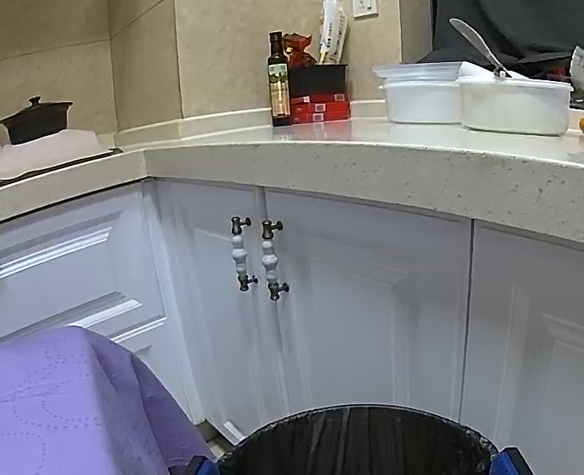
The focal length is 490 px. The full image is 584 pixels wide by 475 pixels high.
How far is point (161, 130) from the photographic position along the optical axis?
1.16 metres

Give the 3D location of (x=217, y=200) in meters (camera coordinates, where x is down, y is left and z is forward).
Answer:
(-0.063, 0.125, 0.804)

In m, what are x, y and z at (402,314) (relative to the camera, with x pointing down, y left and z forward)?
(0.086, -0.125, 0.536)

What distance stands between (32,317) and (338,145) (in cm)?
72.2

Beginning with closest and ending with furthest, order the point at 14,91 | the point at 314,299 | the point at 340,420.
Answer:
the point at 340,420
the point at 314,299
the point at 14,91

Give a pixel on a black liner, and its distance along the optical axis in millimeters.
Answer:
[347, 451], 442 millimeters

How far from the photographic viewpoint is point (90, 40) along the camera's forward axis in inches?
53.80

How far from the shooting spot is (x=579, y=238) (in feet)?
1.05

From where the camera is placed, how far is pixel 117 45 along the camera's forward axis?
1358mm

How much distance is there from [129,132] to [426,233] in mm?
1100

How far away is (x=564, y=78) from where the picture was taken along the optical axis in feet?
2.64

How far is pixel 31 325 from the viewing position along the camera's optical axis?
0.87 metres

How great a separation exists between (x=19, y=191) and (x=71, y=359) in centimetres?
49.5

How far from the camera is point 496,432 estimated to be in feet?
1.49

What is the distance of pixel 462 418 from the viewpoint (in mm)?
491

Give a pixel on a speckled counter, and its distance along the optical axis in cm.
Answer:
(426,160), 42.1 cm

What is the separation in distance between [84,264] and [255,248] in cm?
42.7

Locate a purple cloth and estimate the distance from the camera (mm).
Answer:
(17,443), 334 mm

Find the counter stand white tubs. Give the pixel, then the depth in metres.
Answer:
(512,104), 0.593 metres

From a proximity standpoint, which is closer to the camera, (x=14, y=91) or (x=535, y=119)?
(x=535, y=119)

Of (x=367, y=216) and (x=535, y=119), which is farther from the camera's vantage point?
(x=535, y=119)
